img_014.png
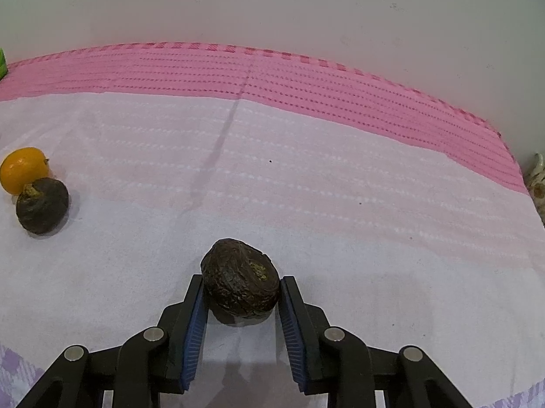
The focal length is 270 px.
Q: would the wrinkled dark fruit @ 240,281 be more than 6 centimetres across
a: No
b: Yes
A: a
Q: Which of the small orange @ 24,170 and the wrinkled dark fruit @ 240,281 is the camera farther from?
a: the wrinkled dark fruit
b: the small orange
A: b
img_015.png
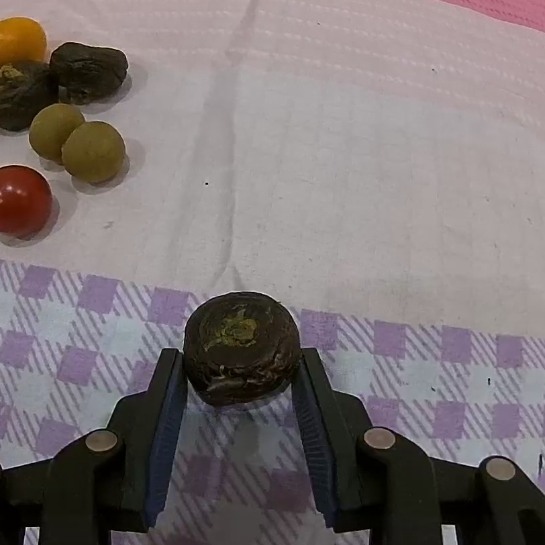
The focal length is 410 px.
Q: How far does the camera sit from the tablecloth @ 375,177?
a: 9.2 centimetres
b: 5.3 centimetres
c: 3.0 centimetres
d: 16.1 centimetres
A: d
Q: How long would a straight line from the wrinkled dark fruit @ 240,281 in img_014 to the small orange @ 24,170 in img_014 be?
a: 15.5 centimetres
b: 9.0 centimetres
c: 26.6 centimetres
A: a
